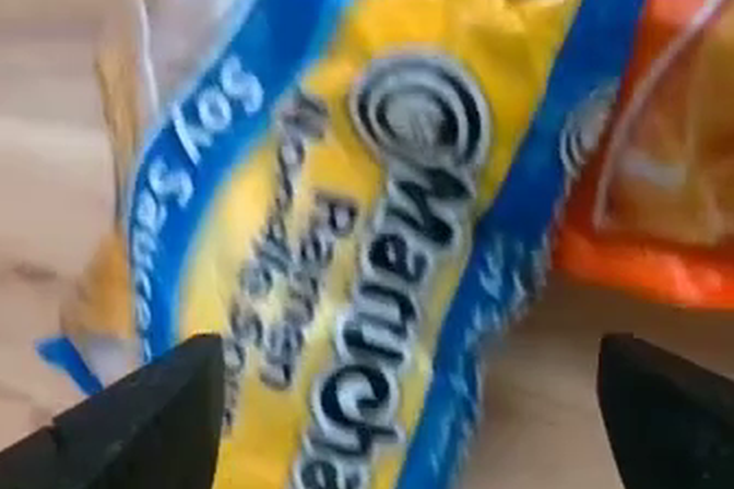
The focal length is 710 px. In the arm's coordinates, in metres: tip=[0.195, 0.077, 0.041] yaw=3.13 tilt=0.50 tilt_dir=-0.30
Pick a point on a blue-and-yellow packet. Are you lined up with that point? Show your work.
Blue-and-yellow packet: at (363, 75)
Where the gripper would land: (456, 332)
Offset right in the image ≈ -0.015 m
Offset up in the image ≈ 0.043 m
Image right, in the arm's axes = (cos(yaw), sin(yaw)) = (cos(3.13), sin(3.13)) = (-1.000, 0.012)
Image up, in the arm's axes = (-sin(yaw), cos(yaw)) = (-0.012, -1.000)
Move = offset right × image right + offset up × image up = -0.015 × (-1.000, 0.012) + 0.043 × (-0.012, -1.000) = (0.014, -0.043) m
Target = tip + move = (0.195, 0.077) + (0.014, -0.043) = (0.209, 0.034) m
Length of the move = √(0.014² + (-0.043)²) = 0.045 m
Lined up (within 0.02 m)? 0.045 ≥ 0.02, so no
